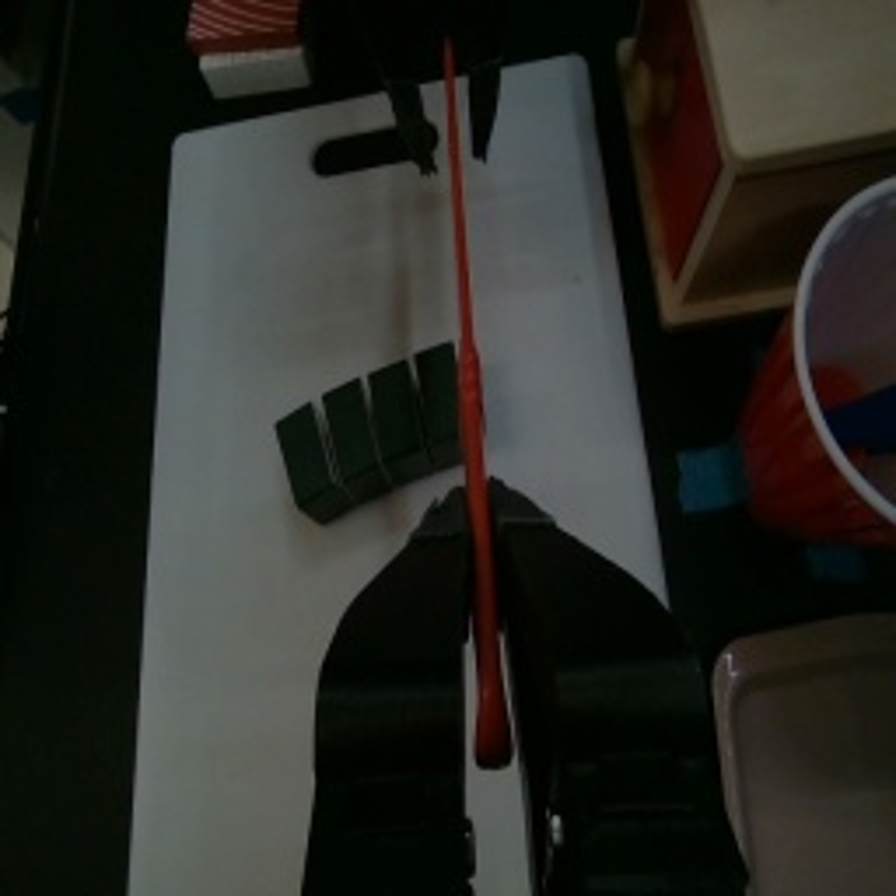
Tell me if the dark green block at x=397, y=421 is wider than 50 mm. No
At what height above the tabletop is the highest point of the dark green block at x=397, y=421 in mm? 41 mm
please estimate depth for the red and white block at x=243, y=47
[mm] 355 mm
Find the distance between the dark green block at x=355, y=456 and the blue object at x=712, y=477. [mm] 181 mm
